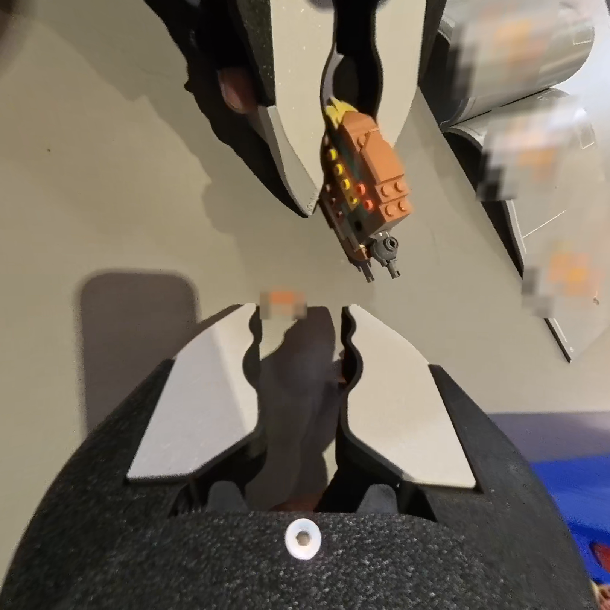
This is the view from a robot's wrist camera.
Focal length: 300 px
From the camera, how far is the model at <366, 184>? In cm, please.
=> 14.4cm
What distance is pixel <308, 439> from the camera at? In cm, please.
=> 15.0cm
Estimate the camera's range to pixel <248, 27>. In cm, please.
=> 11.2cm
